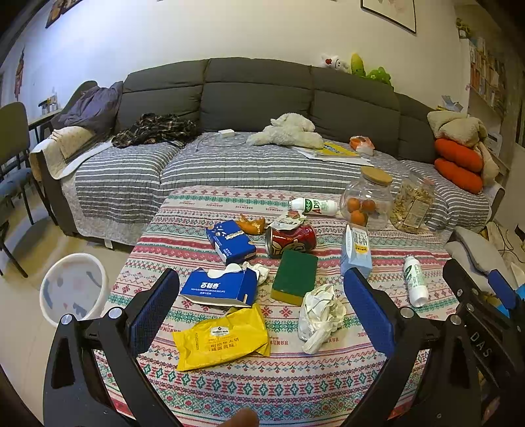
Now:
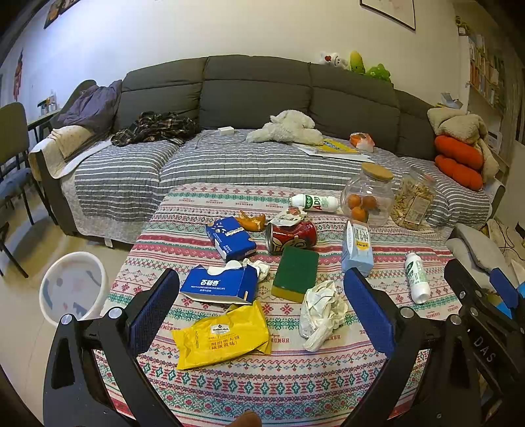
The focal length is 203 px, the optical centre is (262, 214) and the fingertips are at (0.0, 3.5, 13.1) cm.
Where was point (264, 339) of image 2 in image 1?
[263, 341]
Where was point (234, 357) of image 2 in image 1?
[234, 358]
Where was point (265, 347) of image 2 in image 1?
[264, 349]
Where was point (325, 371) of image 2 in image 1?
[324, 373]
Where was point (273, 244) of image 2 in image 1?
[273, 248]
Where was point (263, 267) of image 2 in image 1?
[262, 271]
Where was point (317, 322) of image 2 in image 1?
[316, 324]
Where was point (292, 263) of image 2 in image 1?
[292, 267]
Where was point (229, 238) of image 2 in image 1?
[229, 242]
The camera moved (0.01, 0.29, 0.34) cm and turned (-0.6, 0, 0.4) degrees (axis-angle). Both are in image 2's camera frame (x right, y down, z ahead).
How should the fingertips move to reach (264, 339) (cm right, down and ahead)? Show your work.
Match in image 1: (263, 341)
Lens distortion: too large to triangulate
Depth by eye ≈ 21.2 cm
Right of the camera ≈ 0.2 cm
Down from the camera ≈ 15.1 cm
From the fingertips = (right, down, depth) - fingertips = (0.2, 15.1, 21.2) - (0.0, 3.5, 13.1) = (0.2, 11.6, 8.1) cm
Between the fingers? no
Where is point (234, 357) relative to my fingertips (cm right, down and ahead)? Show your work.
Match in image 1: (234, 358)
Lens distortion: too large to triangulate
Depth by eye ≈ 19.2 cm
Right of the camera ≈ -3.3 cm
Down from the camera ≈ 16.6 cm
From the fingertips = (right, down, depth) - fingertips = (-3.3, 16.6, 19.2) - (0.0, 3.5, 13.1) = (-3.3, 13.1, 6.1) cm
Between the fingers? no
